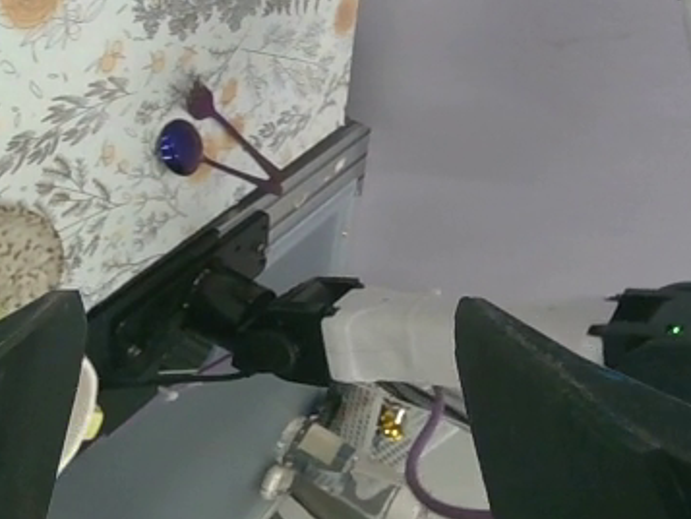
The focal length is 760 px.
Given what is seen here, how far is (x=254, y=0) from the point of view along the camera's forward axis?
55.3 centimetres

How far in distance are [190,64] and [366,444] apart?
658 mm

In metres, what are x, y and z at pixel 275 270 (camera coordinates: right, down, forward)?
(-0.072, 0.010, 0.777)

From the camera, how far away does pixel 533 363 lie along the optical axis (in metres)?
0.11

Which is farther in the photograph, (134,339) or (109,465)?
(109,465)

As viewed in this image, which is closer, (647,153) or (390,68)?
(647,153)

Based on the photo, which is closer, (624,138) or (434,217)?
(624,138)

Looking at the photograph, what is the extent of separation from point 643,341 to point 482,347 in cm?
34.4

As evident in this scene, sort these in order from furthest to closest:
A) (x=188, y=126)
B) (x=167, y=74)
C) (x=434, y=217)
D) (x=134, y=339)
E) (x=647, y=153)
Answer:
(x=434, y=217) → (x=647, y=153) → (x=134, y=339) → (x=188, y=126) → (x=167, y=74)

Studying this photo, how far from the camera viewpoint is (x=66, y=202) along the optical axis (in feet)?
1.51

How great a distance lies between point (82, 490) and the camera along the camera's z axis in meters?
0.62

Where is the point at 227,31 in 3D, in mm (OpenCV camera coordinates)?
(-86, -166, 540)

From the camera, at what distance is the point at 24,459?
0.11 m

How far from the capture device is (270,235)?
0.73 meters

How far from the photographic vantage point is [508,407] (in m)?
0.12

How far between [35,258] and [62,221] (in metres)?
0.03

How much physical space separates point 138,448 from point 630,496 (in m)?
0.65

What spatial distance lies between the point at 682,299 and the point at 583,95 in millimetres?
276

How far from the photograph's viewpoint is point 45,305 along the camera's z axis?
0.421 feet

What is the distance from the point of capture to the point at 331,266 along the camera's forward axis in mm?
909

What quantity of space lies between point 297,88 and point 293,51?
0.133 ft

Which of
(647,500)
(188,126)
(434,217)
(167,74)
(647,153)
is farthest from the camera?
(434,217)

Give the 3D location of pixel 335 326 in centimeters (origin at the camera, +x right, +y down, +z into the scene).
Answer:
(-0.8, 4.7, 55.2)
